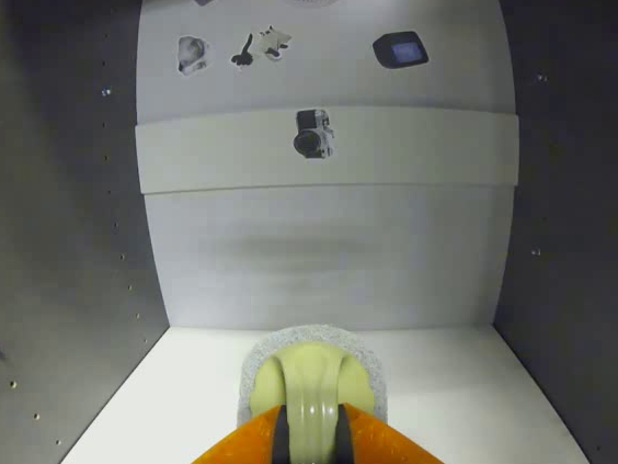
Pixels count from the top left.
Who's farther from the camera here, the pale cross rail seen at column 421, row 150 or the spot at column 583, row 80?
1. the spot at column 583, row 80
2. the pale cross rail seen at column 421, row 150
2
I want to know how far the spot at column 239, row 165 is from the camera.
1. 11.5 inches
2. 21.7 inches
1
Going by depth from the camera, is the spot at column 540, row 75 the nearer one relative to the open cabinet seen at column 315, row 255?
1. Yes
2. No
1
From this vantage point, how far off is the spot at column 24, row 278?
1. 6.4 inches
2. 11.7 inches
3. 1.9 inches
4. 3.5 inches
1
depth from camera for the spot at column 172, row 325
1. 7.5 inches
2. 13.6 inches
2
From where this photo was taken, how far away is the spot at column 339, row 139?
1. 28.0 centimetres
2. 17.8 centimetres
1
